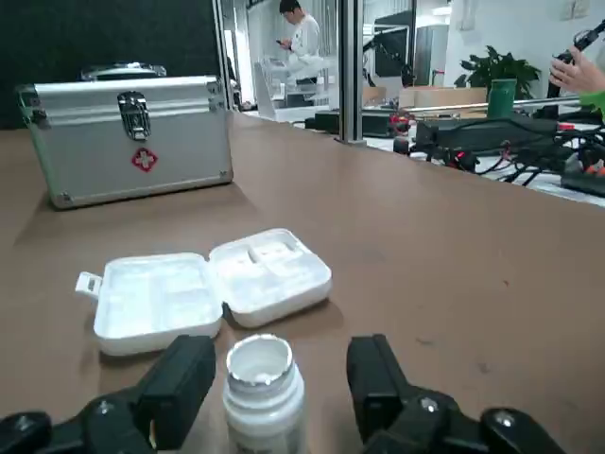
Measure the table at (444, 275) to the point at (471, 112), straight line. 1.01 m
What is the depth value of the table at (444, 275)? 0.30 m
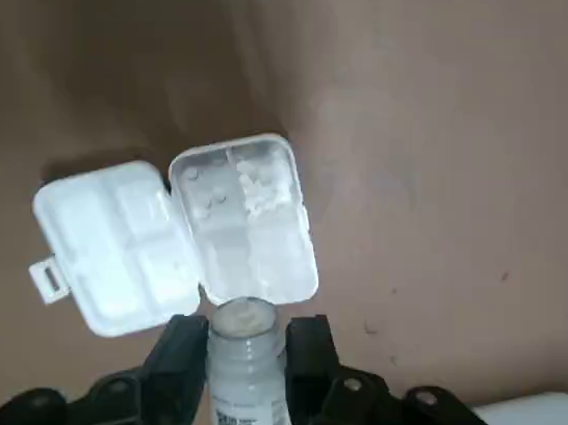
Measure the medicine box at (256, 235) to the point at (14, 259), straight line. 0.17 m
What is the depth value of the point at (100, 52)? 0.22 m
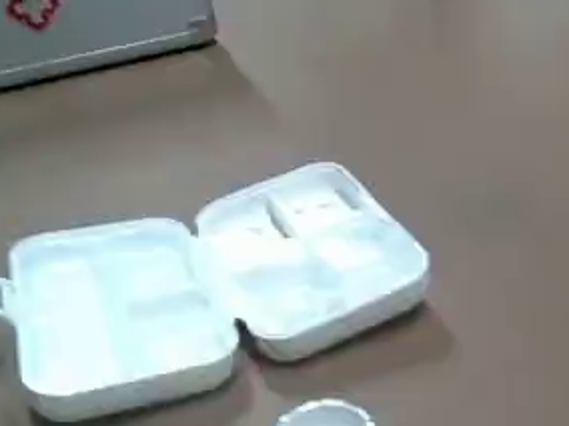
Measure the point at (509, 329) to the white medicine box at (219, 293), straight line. 0.12 m
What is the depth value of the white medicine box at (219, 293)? 0.31 m
